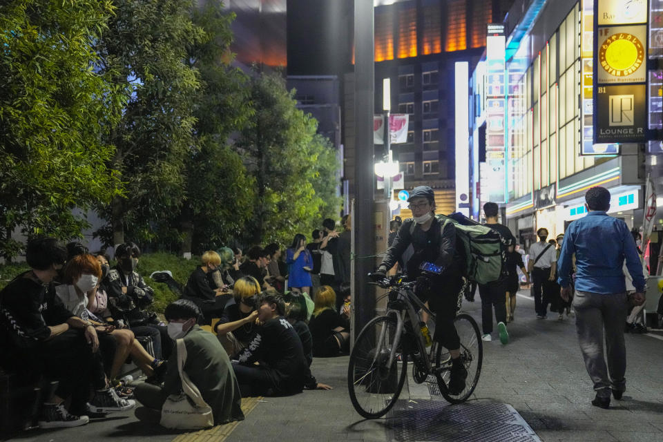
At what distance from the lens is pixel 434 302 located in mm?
6008

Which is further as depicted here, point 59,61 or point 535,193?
point 535,193

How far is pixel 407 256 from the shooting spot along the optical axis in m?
9.98

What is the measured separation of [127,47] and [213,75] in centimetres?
499

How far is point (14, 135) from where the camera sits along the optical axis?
8.18m

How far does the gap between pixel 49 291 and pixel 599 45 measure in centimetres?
1678

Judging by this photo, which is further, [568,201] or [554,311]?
[568,201]

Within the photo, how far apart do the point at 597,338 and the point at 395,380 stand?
6.18 ft

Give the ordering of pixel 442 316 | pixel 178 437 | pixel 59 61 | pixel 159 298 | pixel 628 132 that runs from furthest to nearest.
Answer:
1. pixel 628 132
2. pixel 159 298
3. pixel 59 61
4. pixel 442 316
5. pixel 178 437

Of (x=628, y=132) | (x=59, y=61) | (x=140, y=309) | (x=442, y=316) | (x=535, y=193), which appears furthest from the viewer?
(x=535, y=193)

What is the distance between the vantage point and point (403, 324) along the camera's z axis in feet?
18.2

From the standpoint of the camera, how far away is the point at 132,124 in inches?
609

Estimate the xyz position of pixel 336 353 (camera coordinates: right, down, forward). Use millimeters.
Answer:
(68, 1741, 9359)

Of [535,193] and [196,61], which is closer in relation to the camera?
[196,61]

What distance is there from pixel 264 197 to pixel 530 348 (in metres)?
18.6

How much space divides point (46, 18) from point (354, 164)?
188 inches

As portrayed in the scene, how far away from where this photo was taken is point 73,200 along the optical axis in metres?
9.36

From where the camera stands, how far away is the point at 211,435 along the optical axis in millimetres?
5102

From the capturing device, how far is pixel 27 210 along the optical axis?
9602 millimetres

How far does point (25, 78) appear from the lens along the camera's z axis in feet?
26.8

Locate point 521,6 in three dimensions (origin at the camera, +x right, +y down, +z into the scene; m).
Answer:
(10.27, -11.62, 38.72)

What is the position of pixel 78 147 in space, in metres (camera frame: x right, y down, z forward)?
(-3.25, -0.94, 9.17)

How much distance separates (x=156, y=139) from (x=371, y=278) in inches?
417
